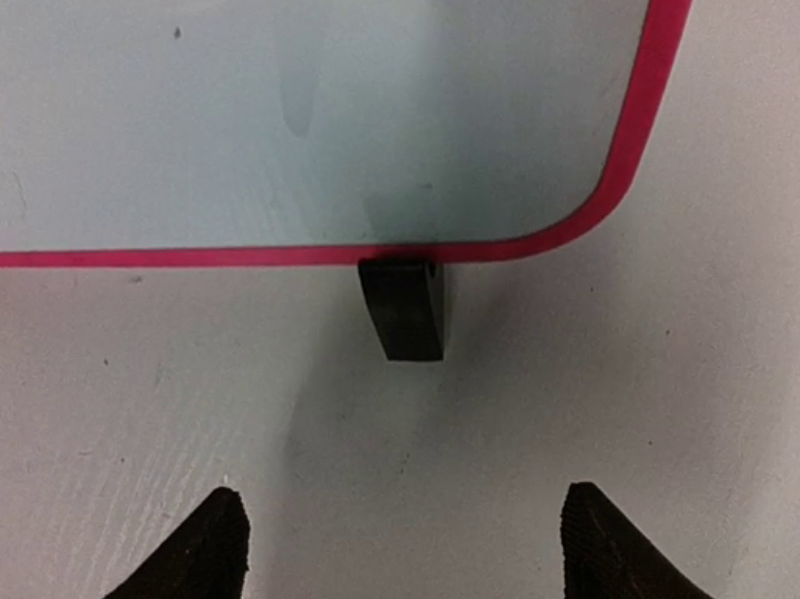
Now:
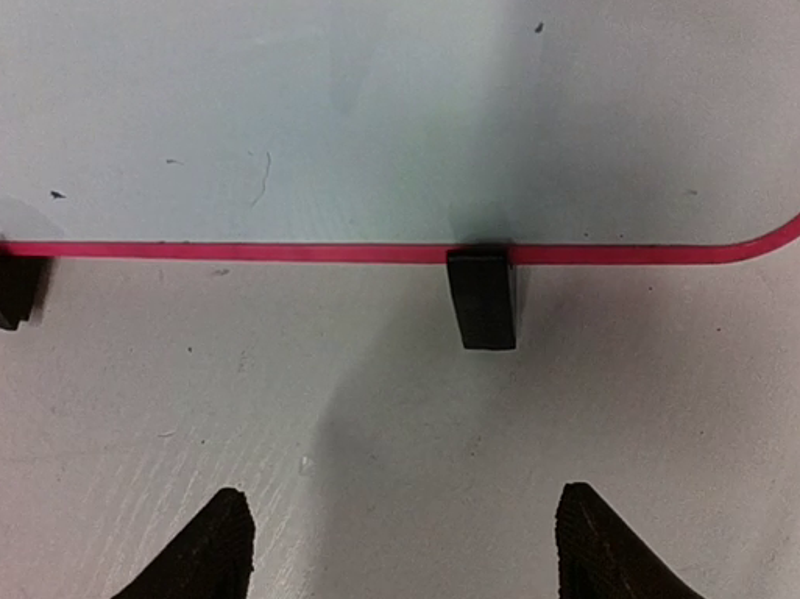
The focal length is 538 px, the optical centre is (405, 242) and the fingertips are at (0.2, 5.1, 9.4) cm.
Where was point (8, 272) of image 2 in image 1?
out of view
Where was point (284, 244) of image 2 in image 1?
[199, 248]
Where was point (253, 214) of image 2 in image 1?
[170, 214]
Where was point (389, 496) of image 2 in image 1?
[315, 516]
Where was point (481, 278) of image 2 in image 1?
[396, 290]
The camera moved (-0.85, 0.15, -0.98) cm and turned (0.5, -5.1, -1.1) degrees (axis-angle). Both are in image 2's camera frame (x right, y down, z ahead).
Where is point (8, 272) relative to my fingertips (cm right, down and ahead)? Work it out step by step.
Match in image 1: out of view, so can't triangulate
Depth by eye: about 14.9 cm
Right of the camera: about -13.5 cm
Down from the camera: about 1.0 cm
Offset = (right, down, depth) - fingertips = (-13.5, 1.0, 14.9) - (0.2, 5.1, 9.4) = (-13.7, -4.1, 5.5) cm
Between the fingers? no
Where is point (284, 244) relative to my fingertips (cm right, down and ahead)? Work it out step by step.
Match in image 1: (199, 248)
Lens distortion: too large to triangulate
Depth by eye: about 13.1 cm
Right of the camera = (x - centre x) * depth / focal length = (284 - 405) * 13.1 / 538 = -2.9 cm
Down from the camera = (y - centre y) * depth / focal length = (244 - 242) * 13.1 / 538 = 0.0 cm
Offset = (right, down, depth) - fingertips = (-2.9, 0.0, 13.1) - (0.2, 5.1, 9.4) = (-3.1, -5.1, 3.7) cm
Between the fingers? no
